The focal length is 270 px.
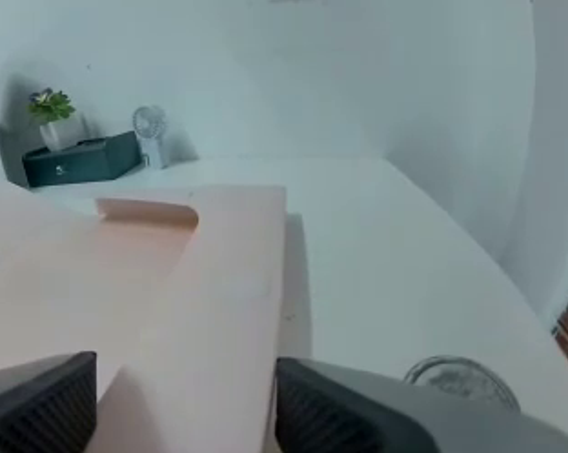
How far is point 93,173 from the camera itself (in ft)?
1.426

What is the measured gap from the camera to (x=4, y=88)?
0.462m

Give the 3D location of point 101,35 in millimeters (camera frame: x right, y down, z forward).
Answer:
(-371, -436, 436)

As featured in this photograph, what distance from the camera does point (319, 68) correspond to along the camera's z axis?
0.485 metres

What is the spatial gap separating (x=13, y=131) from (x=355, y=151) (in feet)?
3.054

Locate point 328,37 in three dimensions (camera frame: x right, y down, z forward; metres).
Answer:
(0.100, -0.337, 0.460)

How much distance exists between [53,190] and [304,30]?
1.891 ft

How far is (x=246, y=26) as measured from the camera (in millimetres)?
450

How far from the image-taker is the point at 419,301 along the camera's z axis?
192mm

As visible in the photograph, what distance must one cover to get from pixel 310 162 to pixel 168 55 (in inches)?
14.14

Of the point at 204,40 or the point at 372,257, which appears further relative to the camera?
the point at 204,40

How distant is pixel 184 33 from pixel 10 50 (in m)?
0.547

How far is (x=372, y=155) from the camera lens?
0.552 meters

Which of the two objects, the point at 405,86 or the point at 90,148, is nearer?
the point at 90,148

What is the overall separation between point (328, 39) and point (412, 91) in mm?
180

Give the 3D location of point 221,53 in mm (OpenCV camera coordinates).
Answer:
(-102, -336, 472)

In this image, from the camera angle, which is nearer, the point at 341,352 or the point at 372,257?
the point at 341,352

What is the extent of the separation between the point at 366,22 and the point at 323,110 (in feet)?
0.590

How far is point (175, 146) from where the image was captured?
55.3 centimetres

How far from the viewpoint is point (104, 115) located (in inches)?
20.42

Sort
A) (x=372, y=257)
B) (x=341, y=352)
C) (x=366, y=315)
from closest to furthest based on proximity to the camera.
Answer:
1. (x=341, y=352)
2. (x=366, y=315)
3. (x=372, y=257)

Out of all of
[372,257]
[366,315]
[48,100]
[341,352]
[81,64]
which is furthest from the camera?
[81,64]

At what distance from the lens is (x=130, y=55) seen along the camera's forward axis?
463 mm
